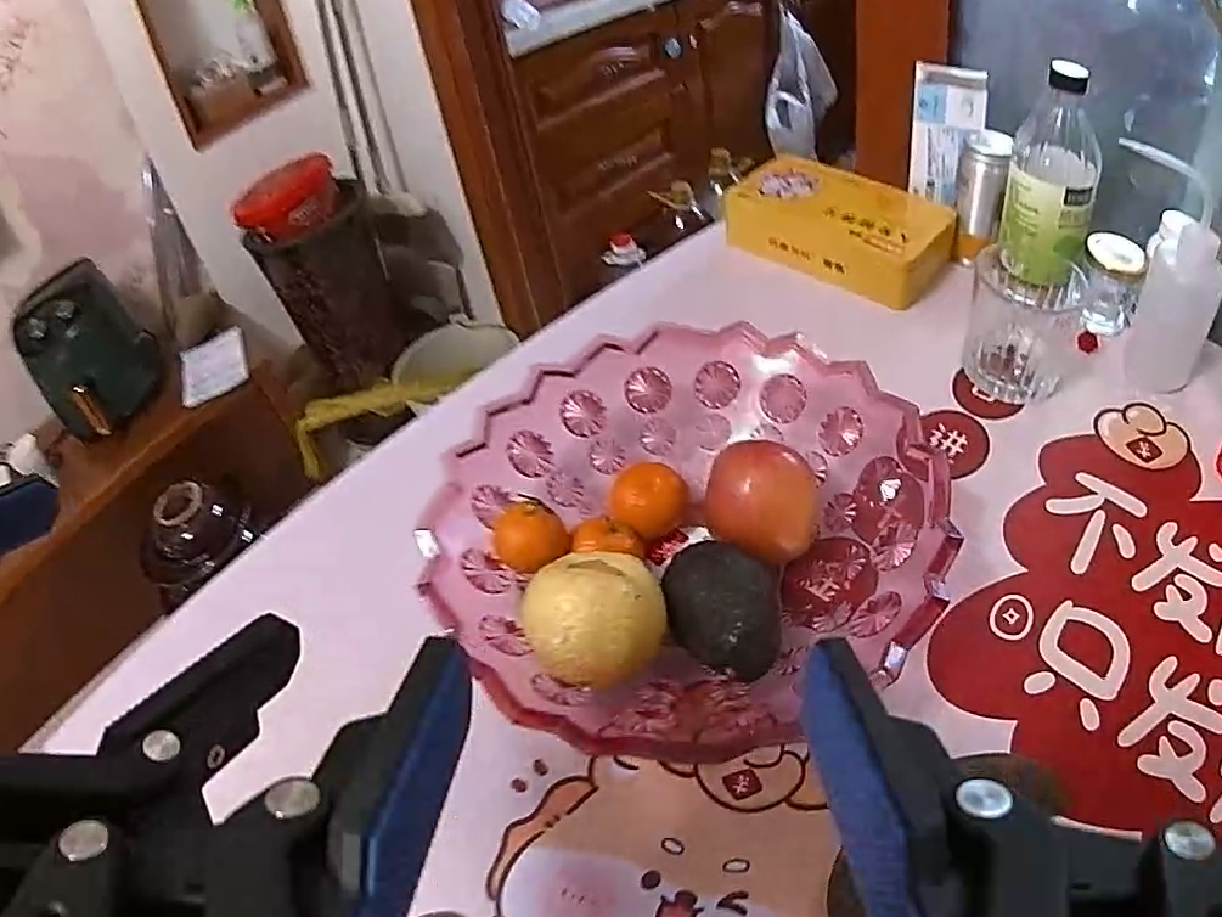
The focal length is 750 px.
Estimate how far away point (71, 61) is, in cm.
97.1
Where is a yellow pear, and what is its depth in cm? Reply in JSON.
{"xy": [593, 617], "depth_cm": 31.8}
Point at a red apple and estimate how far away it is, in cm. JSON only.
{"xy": [761, 501], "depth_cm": 37.9}
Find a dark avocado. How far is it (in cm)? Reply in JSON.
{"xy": [721, 608], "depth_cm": 34.1}
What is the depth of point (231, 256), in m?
1.38
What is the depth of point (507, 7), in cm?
109.8
